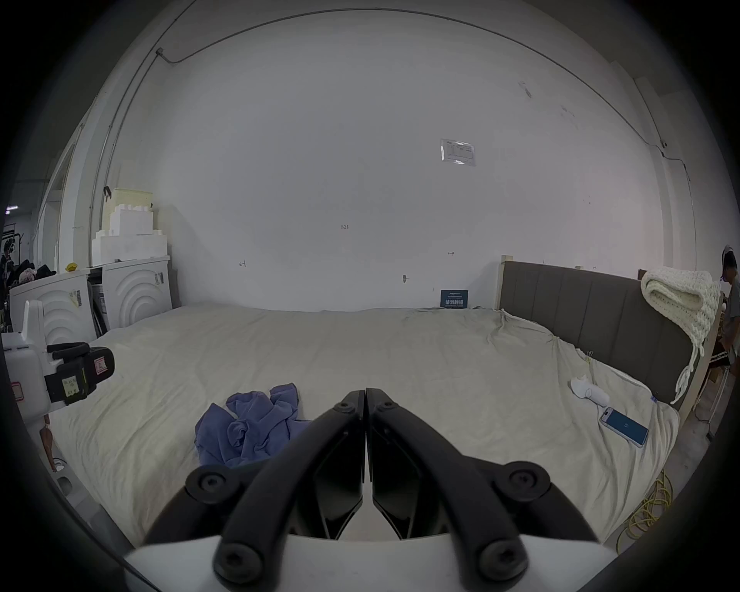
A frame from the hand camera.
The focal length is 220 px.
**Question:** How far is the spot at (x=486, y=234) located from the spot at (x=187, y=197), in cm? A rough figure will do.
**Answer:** Best guess: 201 centimetres.

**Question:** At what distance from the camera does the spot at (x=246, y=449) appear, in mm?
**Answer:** Approximately 221 millimetres.

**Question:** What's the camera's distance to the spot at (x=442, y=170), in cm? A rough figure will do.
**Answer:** Estimated at 109 centimetres.

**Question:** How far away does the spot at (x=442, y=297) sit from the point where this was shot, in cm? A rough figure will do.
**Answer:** It's roughly 124 centimetres from the lens.

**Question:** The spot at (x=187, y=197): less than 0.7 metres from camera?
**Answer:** no

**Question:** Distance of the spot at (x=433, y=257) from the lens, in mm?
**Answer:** 1196 millimetres or so.

